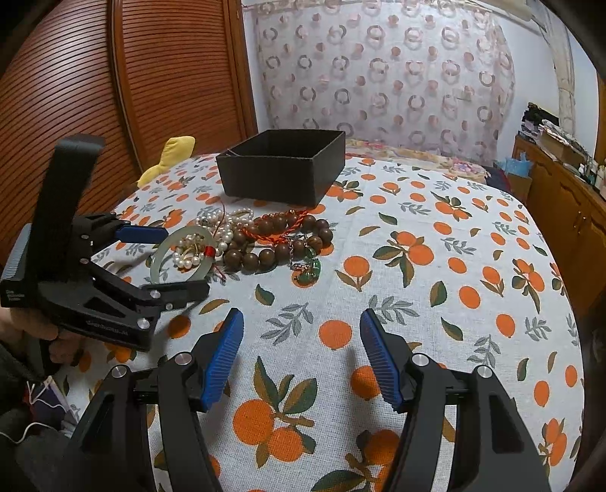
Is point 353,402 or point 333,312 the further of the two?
point 333,312

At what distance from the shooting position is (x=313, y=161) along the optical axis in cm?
21.3

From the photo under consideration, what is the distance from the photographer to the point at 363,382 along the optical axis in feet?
0.38

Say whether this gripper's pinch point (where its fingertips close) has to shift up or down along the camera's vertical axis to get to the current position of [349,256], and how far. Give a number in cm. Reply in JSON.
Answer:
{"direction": "up", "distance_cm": 3.5}

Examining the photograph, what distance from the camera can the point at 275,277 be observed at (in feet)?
0.59

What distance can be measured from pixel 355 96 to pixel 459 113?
0.92 m

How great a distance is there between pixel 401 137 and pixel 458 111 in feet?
1.96

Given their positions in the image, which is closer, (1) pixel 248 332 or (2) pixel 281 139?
(1) pixel 248 332

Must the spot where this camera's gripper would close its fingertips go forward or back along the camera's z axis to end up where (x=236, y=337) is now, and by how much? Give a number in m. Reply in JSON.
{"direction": "back", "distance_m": 0.026}

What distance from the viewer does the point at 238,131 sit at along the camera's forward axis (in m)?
1.22

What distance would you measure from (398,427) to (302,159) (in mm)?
228

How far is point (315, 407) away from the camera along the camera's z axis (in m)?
0.11

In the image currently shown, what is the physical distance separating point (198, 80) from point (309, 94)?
1.27 m

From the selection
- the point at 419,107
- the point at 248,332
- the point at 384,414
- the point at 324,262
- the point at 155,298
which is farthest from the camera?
the point at 419,107

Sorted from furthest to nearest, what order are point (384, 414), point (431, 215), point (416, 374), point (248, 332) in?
point (431, 215), point (248, 332), point (384, 414), point (416, 374)

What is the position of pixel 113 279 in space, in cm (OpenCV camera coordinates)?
(-11.8, 1.5, 11.1)

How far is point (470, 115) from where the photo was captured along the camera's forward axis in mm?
1282

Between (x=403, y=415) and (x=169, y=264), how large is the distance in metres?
0.23

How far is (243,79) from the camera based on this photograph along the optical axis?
3.592 feet

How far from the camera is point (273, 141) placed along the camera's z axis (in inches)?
13.35

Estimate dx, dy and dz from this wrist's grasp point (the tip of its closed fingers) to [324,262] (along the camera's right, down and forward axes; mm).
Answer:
(17, -31, 60)

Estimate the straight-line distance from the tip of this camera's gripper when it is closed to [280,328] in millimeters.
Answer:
27

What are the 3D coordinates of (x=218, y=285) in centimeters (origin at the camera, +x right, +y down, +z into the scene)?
(-6.7, 2.4, 18.0)

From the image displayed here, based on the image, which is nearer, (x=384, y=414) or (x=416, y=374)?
(x=416, y=374)

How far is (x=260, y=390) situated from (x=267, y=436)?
2.9 cm

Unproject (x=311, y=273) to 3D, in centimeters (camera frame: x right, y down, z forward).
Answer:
(0.8, 1.4, 18.1)

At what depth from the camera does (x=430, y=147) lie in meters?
1.66
